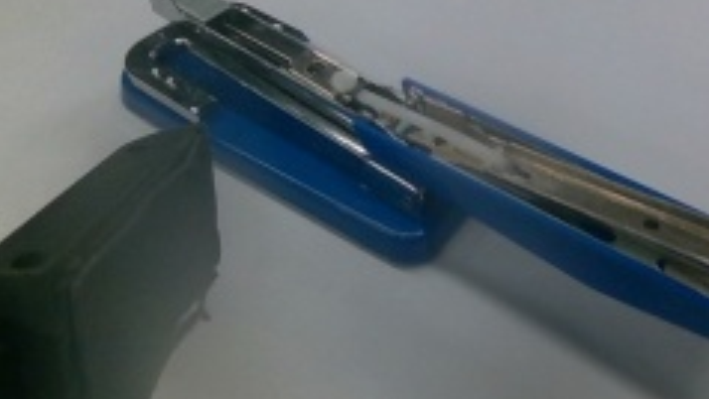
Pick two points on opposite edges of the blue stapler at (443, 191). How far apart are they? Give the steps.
Physical size ≈ 4.5 cm
Opposite edges: (410, 262), (480, 114)
Size in the image = √((480 − 410)² + (262 − 114)²) = 164 px
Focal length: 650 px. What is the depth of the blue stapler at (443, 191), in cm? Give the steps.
Distance = focal length × physical size ÷ size in the image = 650 × 4.5 ÷ 164 = 17.8 cm
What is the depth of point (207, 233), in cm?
8.7
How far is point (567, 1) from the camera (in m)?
0.284
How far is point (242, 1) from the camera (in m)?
0.279
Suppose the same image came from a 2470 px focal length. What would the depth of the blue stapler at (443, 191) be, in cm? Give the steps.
Distance = focal length × physical size ÷ size in the image = 2470 × 4.5 ÷ 164 = 67.8 cm
